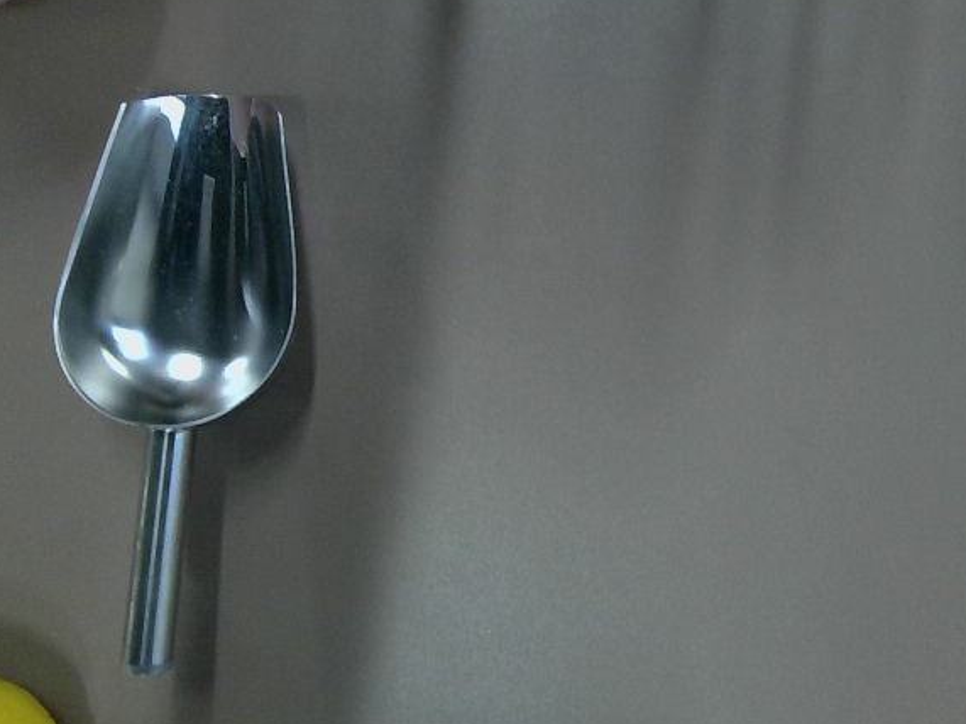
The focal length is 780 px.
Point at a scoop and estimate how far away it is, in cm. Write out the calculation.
Location: (175, 298)
Endpoints: (54, 339), (242, 401)
Size in the image = √((242 − 54)² + (401 − 339)²) = 198 px
Physical size ≈ 7.9 cm
Depth = focal length × physical size / size in the image = 780 × 7.9 / 198 = 31.1 cm
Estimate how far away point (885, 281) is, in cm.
34.0
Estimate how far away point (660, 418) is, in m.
0.346
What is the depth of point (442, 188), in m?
0.347
